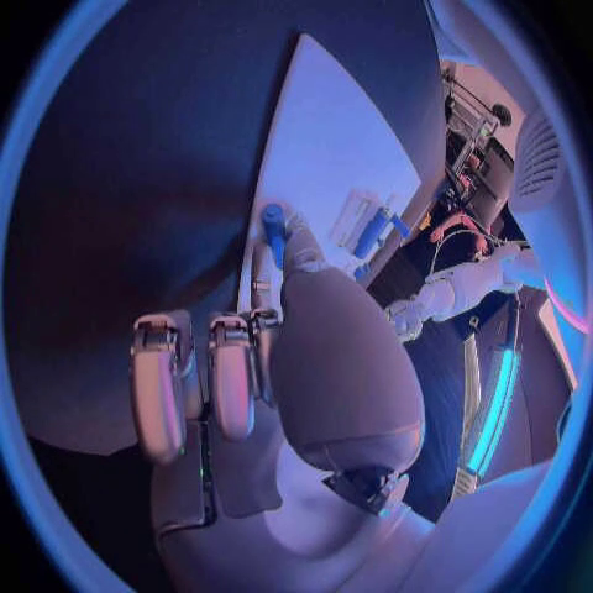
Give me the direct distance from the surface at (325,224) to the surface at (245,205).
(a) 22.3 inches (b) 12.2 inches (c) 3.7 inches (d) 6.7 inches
(c)
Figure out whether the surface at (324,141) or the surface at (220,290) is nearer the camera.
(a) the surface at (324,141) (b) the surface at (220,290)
(a)
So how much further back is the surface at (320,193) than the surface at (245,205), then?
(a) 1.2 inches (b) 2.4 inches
(a)
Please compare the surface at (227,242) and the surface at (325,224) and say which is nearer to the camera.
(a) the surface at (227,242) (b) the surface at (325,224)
(a)
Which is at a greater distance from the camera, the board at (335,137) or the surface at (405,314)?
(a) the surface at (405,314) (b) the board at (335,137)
(a)
